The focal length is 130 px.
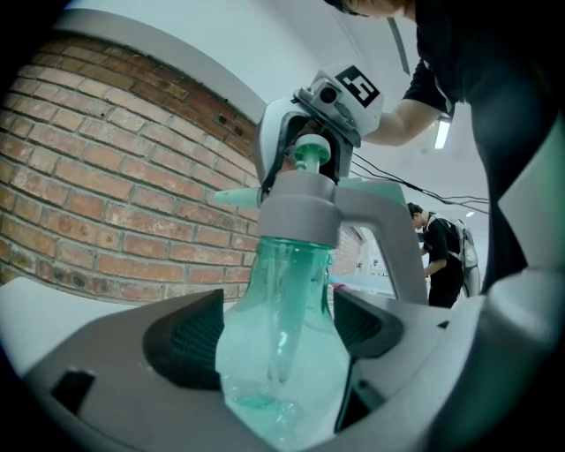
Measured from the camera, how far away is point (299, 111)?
113mm

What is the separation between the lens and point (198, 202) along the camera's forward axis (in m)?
0.343

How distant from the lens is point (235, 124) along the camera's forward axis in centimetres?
42.0

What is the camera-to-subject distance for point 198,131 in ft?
1.063

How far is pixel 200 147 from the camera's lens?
338 millimetres

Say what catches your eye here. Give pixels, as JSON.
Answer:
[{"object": "translucent green plastic spray bottle", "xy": [287, 283]}]

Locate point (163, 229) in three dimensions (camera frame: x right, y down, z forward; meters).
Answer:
(-0.294, 0.011, 0.272)

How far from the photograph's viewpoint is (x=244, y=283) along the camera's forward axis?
0.457 meters

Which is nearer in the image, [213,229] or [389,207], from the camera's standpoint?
[389,207]

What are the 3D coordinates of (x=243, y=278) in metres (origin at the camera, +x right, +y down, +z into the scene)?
(-0.135, 0.192, 0.454)

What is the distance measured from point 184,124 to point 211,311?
0.485 m

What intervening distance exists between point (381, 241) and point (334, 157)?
97 mm

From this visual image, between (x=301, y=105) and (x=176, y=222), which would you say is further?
(x=176, y=222)

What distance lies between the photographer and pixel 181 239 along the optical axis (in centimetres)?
30.6

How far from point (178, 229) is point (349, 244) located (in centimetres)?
188.6

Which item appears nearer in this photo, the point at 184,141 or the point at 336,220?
the point at 336,220

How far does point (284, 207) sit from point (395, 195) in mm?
93

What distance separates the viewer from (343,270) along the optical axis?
156.9 cm
